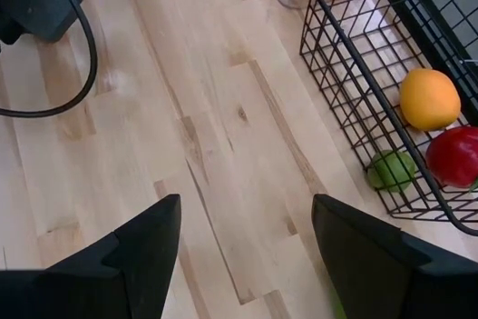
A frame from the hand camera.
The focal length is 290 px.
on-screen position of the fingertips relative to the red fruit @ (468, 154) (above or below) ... below
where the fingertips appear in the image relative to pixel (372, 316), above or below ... above
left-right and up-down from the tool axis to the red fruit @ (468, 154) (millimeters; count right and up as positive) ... [240, -45]
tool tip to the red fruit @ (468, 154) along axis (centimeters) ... 18.7
